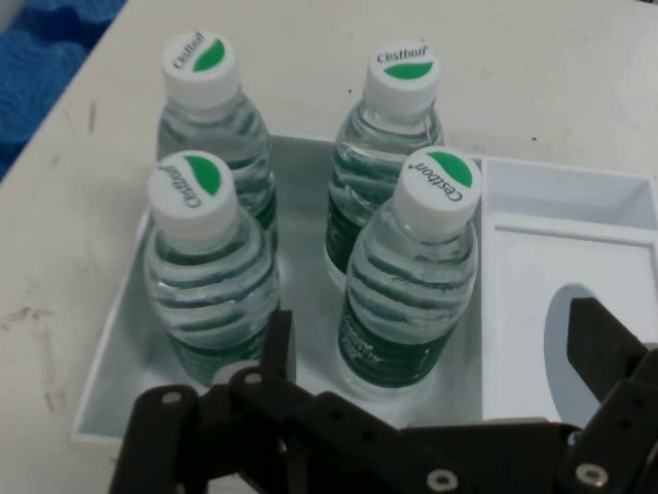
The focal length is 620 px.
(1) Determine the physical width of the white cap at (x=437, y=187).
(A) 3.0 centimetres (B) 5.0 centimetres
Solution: A
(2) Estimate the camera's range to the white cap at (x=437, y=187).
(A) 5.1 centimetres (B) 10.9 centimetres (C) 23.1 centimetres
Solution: C
